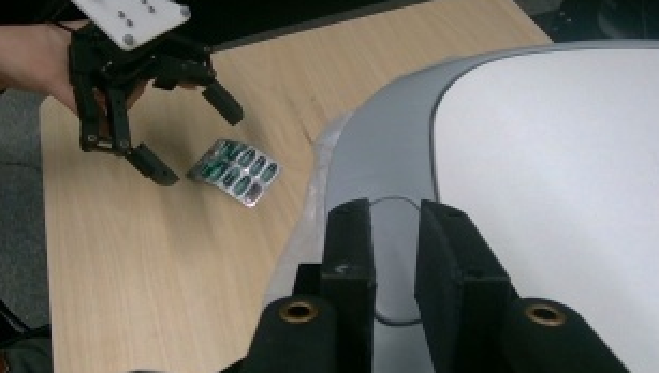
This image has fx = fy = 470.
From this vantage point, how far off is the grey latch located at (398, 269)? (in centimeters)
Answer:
About 12.9 cm.
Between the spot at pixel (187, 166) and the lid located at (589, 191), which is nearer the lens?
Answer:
Going with the lid located at (589, 191).
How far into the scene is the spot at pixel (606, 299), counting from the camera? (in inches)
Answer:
The depth is 4.9 in.
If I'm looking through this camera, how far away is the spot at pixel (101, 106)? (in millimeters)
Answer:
Around 374 mm.
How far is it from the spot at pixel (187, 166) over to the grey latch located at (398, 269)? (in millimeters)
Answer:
That's roughly 386 mm.
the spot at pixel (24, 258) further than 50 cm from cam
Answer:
yes
